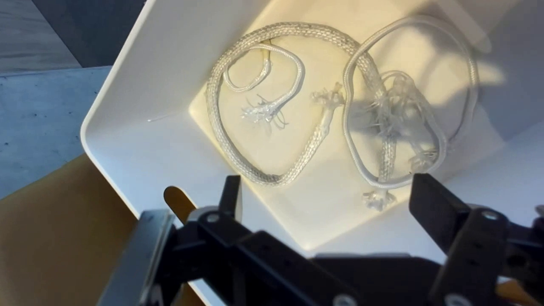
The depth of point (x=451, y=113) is 306 millimeters.
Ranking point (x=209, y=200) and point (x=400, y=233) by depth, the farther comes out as point (x=209, y=200).
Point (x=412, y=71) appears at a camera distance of 308 millimeters.
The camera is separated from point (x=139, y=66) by 311 millimeters.
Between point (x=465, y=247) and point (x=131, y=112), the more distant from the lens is point (x=131, y=112).
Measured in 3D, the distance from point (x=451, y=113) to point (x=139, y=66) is 312 millimeters.
